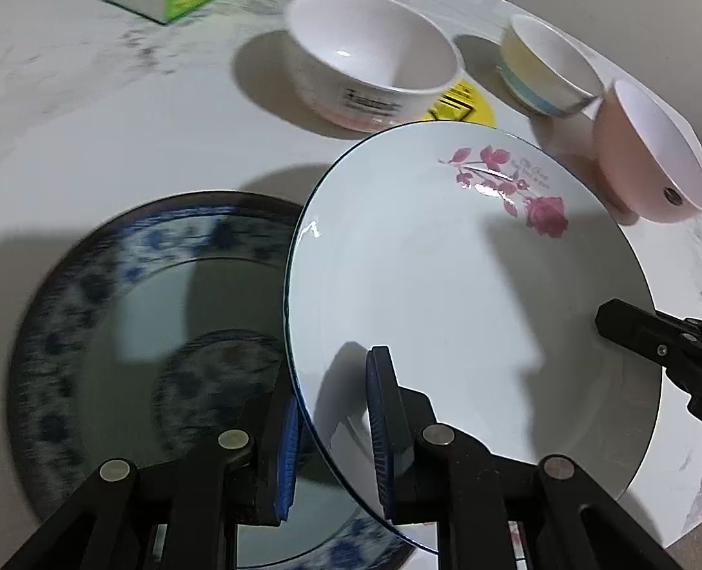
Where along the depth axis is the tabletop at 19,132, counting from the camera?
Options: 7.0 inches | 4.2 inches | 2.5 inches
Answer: 7.0 inches
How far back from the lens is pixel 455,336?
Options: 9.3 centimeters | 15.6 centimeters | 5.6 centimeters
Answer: 15.6 centimeters
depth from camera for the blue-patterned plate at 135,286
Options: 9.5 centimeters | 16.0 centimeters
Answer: 16.0 centimeters
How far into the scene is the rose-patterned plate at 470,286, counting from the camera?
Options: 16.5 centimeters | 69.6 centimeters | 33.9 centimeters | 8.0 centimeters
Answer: 16.5 centimeters
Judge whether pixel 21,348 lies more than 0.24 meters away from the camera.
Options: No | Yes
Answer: No
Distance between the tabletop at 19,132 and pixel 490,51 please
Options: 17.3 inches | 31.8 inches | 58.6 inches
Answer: 17.3 inches
